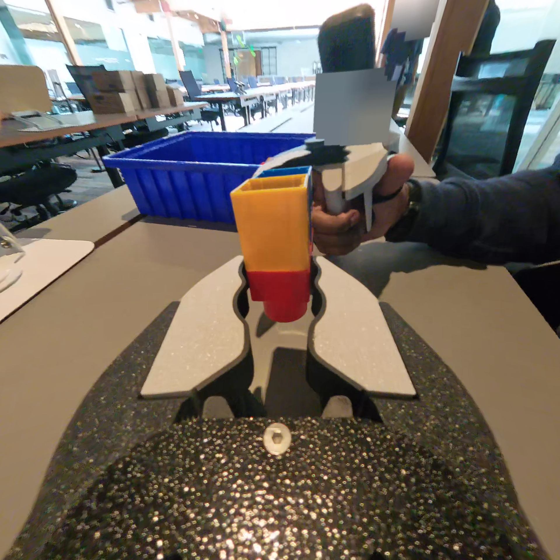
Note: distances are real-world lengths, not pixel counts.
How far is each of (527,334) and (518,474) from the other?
139mm

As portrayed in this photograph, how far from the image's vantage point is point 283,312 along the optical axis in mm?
127

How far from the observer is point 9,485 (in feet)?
0.495

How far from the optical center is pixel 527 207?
26.9cm

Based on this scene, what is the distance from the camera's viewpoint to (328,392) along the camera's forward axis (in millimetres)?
70

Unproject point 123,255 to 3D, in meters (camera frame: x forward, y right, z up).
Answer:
(0.350, -0.233, 0.037)

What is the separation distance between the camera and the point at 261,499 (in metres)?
0.041

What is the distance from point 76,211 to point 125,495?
605 mm

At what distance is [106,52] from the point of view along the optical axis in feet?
16.071

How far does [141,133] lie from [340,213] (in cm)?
257.0

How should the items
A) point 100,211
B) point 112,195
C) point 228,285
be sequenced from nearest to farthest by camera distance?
point 228,285
point 100,211
point 112,195

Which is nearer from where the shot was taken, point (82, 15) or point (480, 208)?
point (480, 208)

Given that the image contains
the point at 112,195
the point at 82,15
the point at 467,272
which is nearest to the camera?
the point at 467,272

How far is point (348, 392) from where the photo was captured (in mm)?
64

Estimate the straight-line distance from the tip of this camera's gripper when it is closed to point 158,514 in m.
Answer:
0.117

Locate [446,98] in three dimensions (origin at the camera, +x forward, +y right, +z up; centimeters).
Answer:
(129.5, 92.0, 99.9)

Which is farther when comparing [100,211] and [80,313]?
[100,211]

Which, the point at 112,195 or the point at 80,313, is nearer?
the point at 80,313

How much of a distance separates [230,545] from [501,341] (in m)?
0.289

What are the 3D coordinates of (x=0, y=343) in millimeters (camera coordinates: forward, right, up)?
(234, -279, -63)

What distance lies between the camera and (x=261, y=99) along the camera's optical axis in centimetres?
429.9

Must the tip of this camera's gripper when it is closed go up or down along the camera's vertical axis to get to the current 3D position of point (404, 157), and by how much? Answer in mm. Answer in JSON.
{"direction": "up", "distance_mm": 88}

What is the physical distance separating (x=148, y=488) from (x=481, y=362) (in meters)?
0.265

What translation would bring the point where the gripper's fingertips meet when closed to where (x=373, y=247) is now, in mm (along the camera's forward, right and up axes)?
(208, 140, 37)

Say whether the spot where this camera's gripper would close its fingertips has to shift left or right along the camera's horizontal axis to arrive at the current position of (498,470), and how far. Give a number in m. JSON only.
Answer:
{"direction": "right", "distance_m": 0.045}

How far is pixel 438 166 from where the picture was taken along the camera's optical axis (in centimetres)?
118.5

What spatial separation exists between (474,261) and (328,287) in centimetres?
32.2
